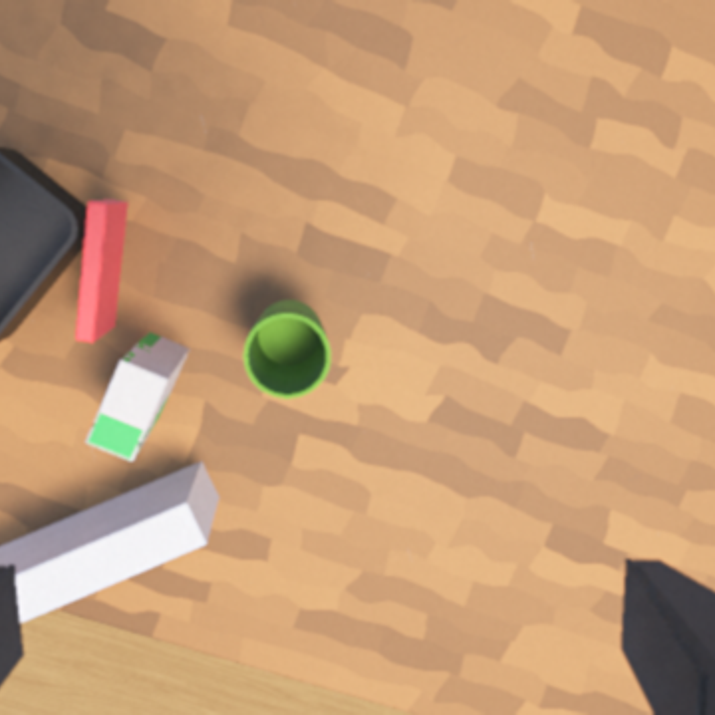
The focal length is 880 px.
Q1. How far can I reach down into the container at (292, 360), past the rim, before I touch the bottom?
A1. 49 mm.

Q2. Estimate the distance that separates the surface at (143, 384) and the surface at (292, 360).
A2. 78 mm.

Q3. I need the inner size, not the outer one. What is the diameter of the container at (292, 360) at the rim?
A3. 30 mm.

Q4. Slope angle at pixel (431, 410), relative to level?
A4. 0°.

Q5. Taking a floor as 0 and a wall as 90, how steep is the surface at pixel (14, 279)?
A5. 0°.

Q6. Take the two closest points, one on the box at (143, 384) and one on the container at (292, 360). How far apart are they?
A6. 28 mm.

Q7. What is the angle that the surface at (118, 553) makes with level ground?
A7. 0°.

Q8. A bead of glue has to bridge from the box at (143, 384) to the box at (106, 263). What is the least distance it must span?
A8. 14 mm.

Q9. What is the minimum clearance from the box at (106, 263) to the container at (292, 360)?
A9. 59 mm.

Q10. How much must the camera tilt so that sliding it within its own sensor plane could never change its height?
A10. 12°.

